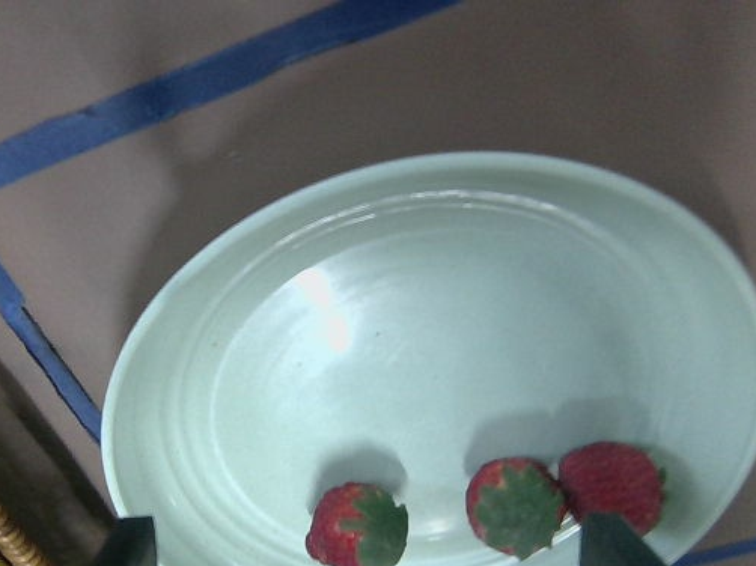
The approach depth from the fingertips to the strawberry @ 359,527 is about 3 in.
